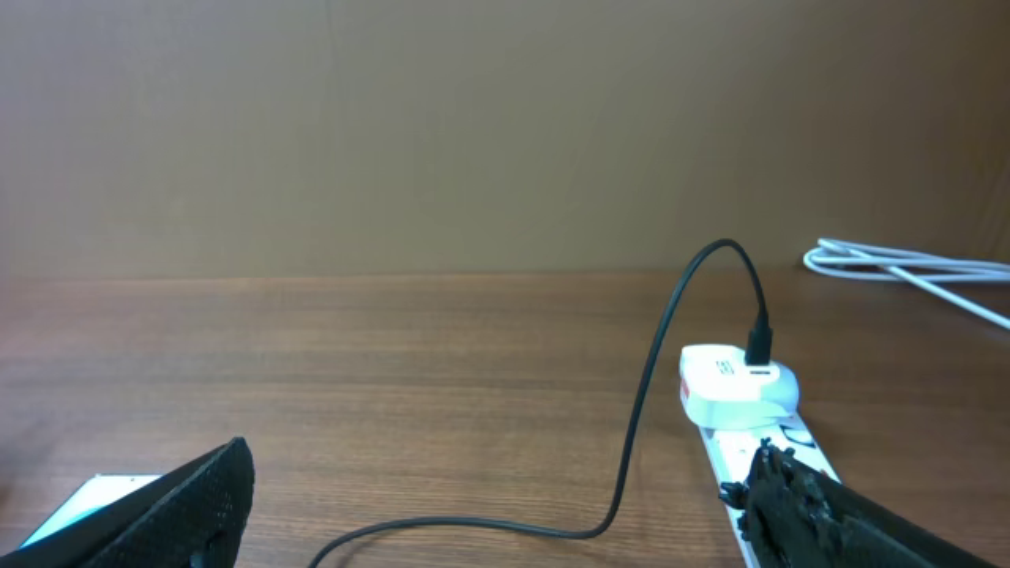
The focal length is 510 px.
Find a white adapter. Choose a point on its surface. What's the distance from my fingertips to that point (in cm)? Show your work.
Where the fingertips would meet: at (498, 470), depth ≈ 9.5 cm
White adapter: at (737, 395), depth ≈ 31.7 cm
Ahead = object depth − fingertip depth = 31.7 − 9.5 = 22.2 cm
Right of the fingertips ≈ 14.8 cm
Down from the fingertips ≈ 3.5 cm
Total distance = √(ahead² + right² + down²) = √(22.2² + 14.8² + 3.5²) = 26.9 cm
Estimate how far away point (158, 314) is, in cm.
58.5
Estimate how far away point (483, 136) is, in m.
0.579
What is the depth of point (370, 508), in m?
0.319
